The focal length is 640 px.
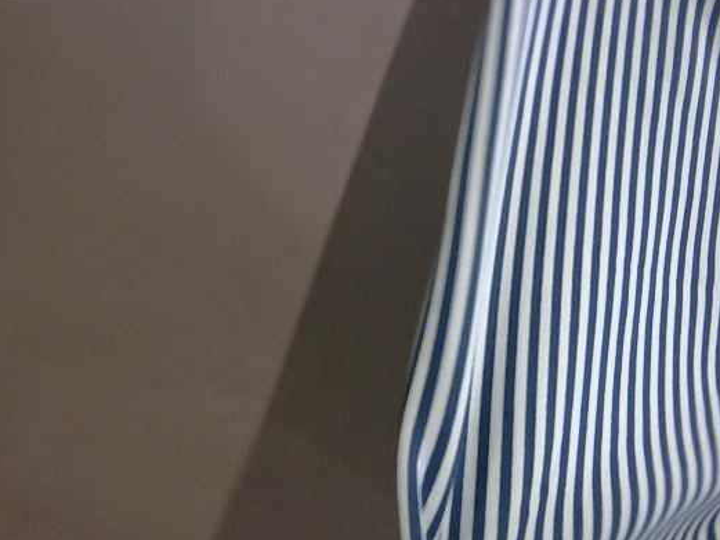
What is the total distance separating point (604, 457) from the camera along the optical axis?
22.3 centimetres

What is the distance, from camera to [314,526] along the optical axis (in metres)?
0.226

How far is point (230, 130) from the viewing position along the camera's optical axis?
0.228 m

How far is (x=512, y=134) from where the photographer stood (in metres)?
0.224

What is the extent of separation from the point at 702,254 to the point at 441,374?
11.7 centimetres

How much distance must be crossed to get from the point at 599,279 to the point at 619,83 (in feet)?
0.238

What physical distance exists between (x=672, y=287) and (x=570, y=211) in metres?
0.050

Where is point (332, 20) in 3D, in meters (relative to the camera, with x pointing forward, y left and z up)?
(0.230, 0.010, 0.090)

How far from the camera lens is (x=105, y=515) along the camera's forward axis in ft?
0.732

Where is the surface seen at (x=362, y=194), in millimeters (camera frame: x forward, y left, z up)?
(229, -1, 27)

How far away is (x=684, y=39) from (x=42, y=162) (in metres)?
0.237

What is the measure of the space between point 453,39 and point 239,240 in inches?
4.17

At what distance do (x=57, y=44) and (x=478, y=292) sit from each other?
17.0cm

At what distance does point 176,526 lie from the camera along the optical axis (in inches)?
8.82

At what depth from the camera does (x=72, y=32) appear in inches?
8.91

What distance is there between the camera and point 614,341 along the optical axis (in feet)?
0.743

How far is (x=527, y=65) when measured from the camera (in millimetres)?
227

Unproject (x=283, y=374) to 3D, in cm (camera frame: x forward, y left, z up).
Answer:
(22.7, 2.7, -3.7)
